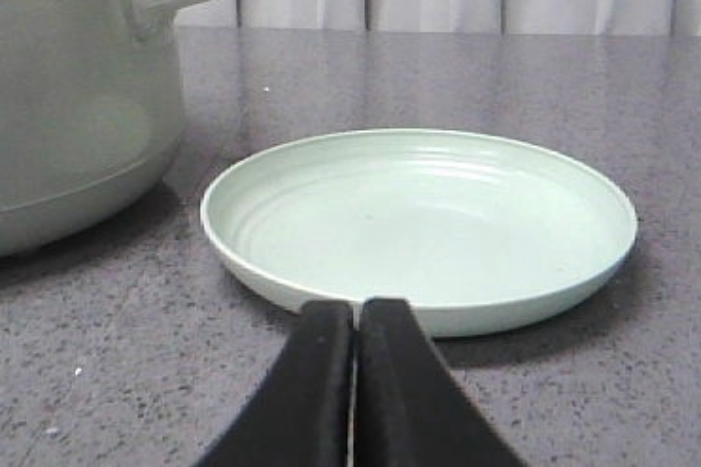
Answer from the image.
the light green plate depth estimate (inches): 18
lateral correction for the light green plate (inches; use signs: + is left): -3
